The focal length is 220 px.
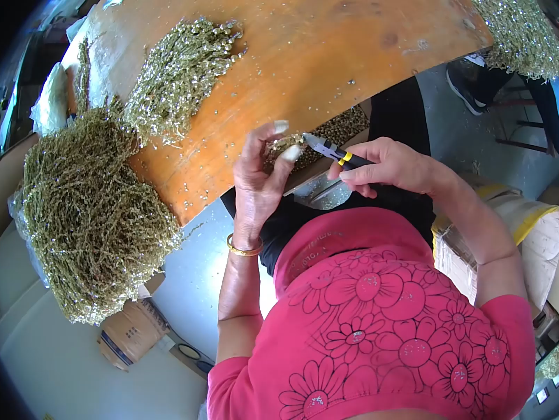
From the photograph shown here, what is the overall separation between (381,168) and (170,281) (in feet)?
4.95

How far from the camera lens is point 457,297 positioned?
0.15m

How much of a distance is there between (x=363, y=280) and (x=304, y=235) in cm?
18.9

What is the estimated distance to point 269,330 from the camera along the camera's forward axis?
202mm

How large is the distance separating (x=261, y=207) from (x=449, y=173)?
0.22 meters

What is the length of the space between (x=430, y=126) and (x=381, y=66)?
712mm

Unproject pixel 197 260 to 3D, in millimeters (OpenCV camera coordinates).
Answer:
(-498, 295, 1202)

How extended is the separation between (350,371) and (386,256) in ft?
0.53

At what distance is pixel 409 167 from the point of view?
18.7 cm

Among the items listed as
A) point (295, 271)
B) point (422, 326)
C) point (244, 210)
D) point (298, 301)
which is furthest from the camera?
point (295, 271)

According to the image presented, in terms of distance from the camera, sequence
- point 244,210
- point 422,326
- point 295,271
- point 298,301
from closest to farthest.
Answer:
point 422,326
point 298,301
point 244,210
point 295,271

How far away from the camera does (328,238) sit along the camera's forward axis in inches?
12.90

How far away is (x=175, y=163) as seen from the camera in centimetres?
35.5

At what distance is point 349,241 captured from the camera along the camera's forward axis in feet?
1.02

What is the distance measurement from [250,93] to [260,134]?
0.402ft

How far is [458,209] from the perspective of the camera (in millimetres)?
206

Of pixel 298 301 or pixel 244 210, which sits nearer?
pixel 298 301

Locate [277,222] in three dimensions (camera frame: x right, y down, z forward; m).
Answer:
(-0.005, 0.026, 0.474)

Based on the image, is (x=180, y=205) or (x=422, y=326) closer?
(x=422, y=326)

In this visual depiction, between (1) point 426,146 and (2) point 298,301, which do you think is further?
(1) point 426,146

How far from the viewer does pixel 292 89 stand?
279 mm

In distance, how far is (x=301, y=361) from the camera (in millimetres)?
157

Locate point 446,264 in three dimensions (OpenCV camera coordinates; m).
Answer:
(0.474, 0.155, 0.466)
